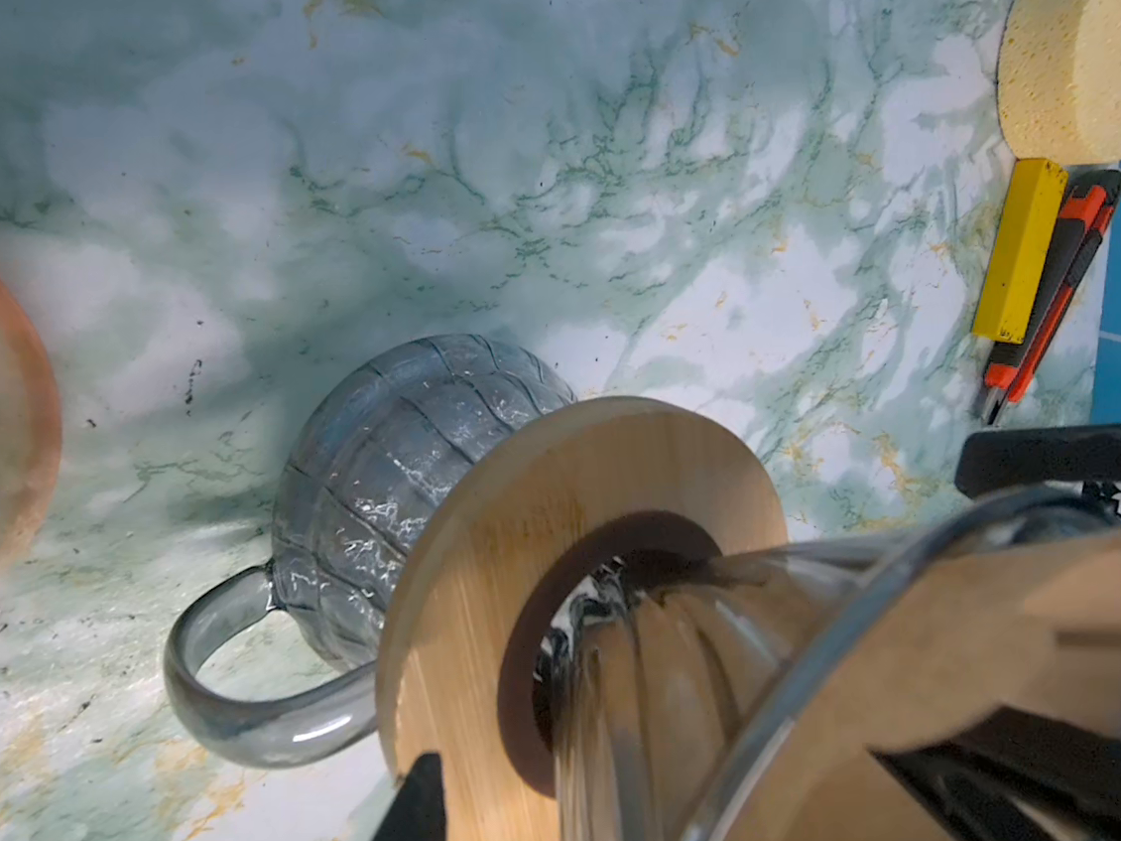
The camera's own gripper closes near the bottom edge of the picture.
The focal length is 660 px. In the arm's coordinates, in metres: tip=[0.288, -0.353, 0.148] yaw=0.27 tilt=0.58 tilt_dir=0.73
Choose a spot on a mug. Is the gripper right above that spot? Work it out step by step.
Mug: at (441, 396)
Going straight down, the gripper lands at: (438, 682)
Offset right in the picture: about 0.031 m
Offset up in the picture: about 0.034 m
Picture right, in the arm's axes = (cos(yaw), sin(yaw)) = (cos(0.27), sin(0.27)) = (0.964, 0.267)
Picture up, in the arm's axes = (-sin(yaw), cos(yaw)) = (-0.267, 0.964)
Move = offset right * picture right + offset up * picture up = 0.031 * (0.964, 0.267) + 0.034 * (-0.267, 0.964) = (0.021, 0.041) m
Goal = tip + move = (0.288, -0.353) + (0.021, 0.041) = (0.309, -0.312) m
Length of the move = sqrt(0.021^2 + 0.041^2) = 0.046 m
Lined up (within 0.02 m)? 0.046 >= 0.02, so no
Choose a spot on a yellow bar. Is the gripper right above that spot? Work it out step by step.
Yellow bar: at (1037, 186)
Going straight down, the gripper lands at: (438, 682)
Offset right in the picture: about 0.387 m
Offset up in the picture: about 0.100 m
Picture right, in the arm's axes = (cos(yaw), sin(yaw)) = (cos(0.27), sin(0.27)) = (0.964, 0.267)
Picture up, in the arm's axes = (-sin(yaw), cos(yaw)) = (-0.267, 0.964)
Move = offset right * picture right + offset up * picture up = 0.387 * (0.964, 0.267) + 0.100 * (-0.267, 0.964) = (0.346, 0.200) m
Goal = tip + move = (0.288, -0.353) + (0.346, 0.200) = (0.634, -0.153) m
Length of the move = sqrt(0.346^2 + 0.200^2) = 0.400 m
Lined up (within 0.02 m)? 0.400 >= 0.02, so no
